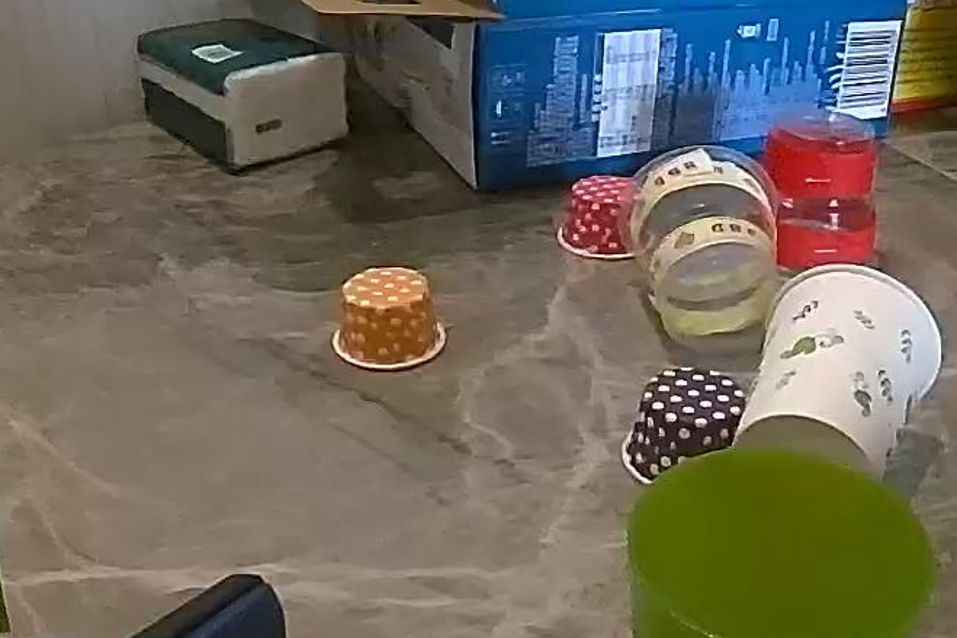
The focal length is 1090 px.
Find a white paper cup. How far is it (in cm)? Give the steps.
Pixel: (853, 352)
Endpoints: (763, 345), (929, 390)
Apparent size = √((929 - 763)² + (390 - 345)²) = 172 px
True size ≈ 6.6 cm
Distance = focal length × true size / apparent size = 1090 × 6.6 / 172 = 41.8 cm
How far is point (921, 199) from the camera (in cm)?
67.6
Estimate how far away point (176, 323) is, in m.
0.490
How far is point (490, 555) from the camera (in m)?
0.372
